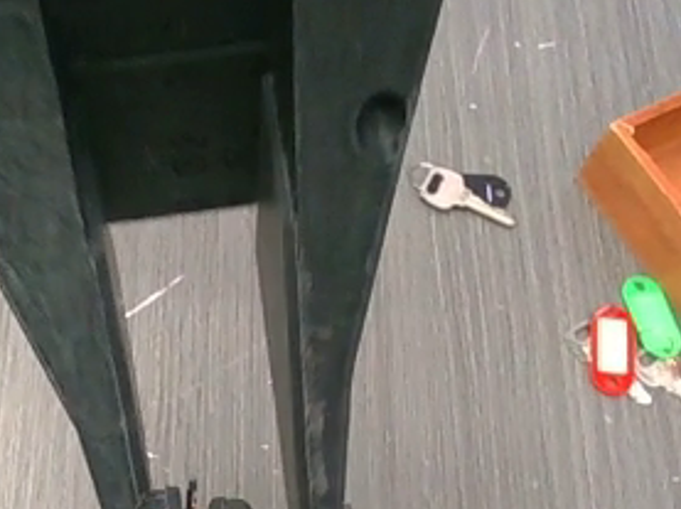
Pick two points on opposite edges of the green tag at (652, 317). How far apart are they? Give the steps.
Physical span ≈ 4.8 cm
Edge pixels: (633, 276), (670, 356)
Span in pixels = sqrt((670 - 633)^2 + (356 - 276)^2) = 88 px
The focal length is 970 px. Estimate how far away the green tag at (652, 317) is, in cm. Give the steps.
Distance from the camera = focal length * physical span / span in pixels = 970 * 4.8 / 88 = 52.9 cm
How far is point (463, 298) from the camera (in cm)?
50.5
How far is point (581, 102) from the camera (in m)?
0.556
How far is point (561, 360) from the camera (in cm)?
49.4
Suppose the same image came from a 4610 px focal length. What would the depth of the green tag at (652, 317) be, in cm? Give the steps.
Distance from the camera = focal length * physical span / span in pixels = 4610 * 4.8 / 88 = 251.5 cm
